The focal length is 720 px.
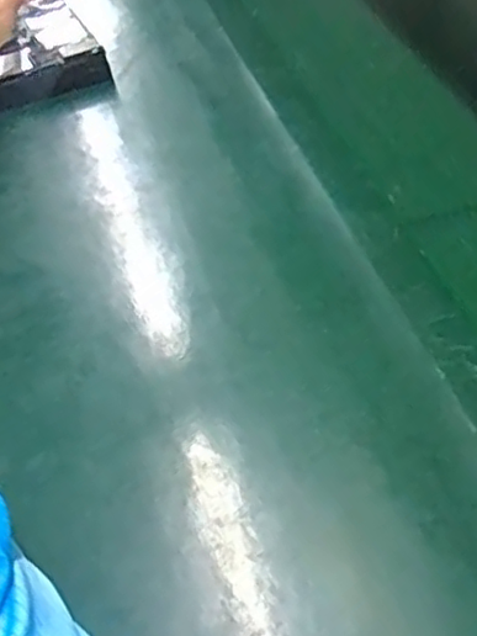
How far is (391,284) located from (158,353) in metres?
0.16

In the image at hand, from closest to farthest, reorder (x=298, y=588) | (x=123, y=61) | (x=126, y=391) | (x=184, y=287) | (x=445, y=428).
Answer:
(x=298, y=588)
(x=445, y=428)
(x=126, y=391)
(x=184, y=287)
(x=123, y=61)

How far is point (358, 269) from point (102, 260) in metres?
0.18

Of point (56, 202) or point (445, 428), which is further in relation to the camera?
point (56, 202)

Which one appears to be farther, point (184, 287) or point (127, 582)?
point (184, 287)

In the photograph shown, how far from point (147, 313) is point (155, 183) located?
142 mm

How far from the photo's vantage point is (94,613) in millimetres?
355

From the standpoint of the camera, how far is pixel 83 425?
1.422ft

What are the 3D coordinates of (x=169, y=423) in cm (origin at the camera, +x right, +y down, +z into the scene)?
(-4.0, 6.2, 42.7)

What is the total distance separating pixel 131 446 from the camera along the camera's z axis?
421 millimetres

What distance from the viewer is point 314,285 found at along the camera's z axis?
1.607 ft

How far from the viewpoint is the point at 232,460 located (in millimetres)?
406

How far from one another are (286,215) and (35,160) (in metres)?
0.23

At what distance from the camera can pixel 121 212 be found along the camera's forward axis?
567 mm

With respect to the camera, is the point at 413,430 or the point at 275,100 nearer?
the point at 413,430

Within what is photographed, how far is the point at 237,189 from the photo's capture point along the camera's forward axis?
1.870 ft

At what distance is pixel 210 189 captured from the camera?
574 millimetres

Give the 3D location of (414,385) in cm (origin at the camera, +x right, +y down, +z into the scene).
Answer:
(10.5, 4.0, 42.4)

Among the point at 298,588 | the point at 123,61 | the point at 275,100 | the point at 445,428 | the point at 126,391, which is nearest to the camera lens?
the point at 298,588

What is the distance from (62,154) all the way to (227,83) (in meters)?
0.17

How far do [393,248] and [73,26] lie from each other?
1.359 ft

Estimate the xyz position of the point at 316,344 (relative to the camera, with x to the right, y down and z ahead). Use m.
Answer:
(0.050, 0.017, 0.457)

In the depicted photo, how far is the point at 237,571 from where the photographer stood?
1.194 ft
